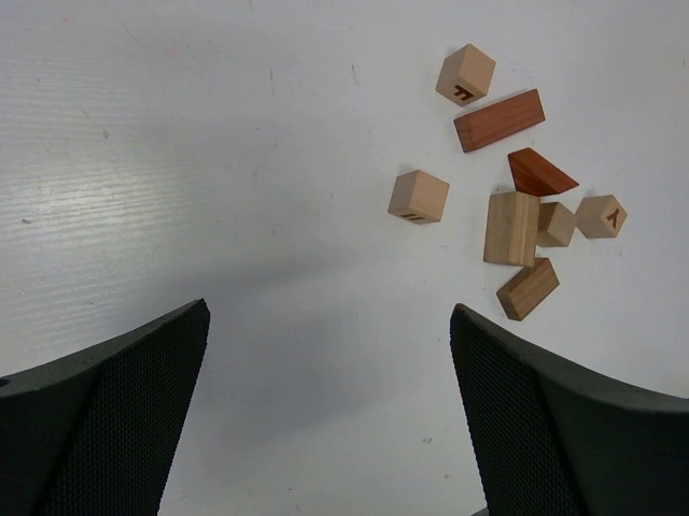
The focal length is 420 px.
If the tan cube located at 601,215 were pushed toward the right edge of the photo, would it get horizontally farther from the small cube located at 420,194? Yes.
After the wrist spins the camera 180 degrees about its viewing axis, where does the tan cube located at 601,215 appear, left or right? Left.
